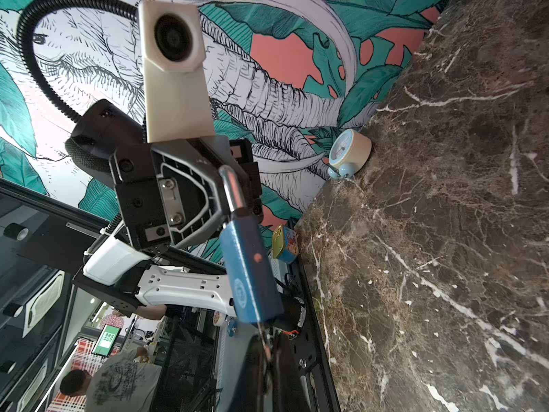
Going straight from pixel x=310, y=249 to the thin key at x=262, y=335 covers 0.491 m.
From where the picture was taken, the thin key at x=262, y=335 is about 0.082 m away.
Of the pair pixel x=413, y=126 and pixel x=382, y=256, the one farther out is pixel x=413, y=126.
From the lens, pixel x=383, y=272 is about 0.352 m away.
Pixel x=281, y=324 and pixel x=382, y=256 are 0.224 m apart.
